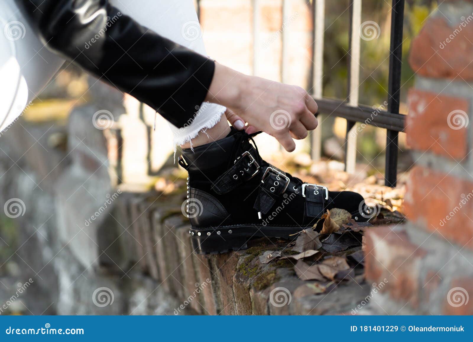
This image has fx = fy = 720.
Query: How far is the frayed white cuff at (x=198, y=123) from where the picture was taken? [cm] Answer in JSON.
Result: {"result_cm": 101.6}
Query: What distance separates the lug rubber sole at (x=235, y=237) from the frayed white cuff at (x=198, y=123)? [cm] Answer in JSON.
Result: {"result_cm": 18.8}
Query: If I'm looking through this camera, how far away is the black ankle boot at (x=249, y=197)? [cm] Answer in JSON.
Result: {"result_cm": 107.9}
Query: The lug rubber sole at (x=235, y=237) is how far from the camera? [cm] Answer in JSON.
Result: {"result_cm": 108.5}
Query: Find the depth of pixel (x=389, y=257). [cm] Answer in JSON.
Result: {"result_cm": 79.4}
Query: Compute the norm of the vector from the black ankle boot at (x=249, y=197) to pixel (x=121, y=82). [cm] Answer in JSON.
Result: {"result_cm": 30.3}
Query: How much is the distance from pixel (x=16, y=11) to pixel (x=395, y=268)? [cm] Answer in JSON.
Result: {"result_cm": 54.6}
